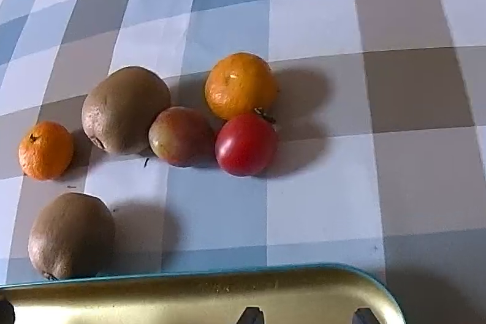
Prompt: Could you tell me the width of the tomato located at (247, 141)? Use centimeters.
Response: Maybe 3.4 centimeters.

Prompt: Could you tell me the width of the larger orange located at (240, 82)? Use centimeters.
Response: Maybe 4.3 centimeters.

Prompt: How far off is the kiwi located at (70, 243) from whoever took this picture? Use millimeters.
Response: I'd estimate 230 millimeters.

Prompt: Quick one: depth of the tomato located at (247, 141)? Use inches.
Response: It's 9.9 inches away.

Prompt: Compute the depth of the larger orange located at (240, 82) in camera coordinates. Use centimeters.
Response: 25.9 centimeters, roughly.

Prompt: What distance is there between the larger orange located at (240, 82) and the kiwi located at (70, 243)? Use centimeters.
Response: Around 13.5 centimeters.

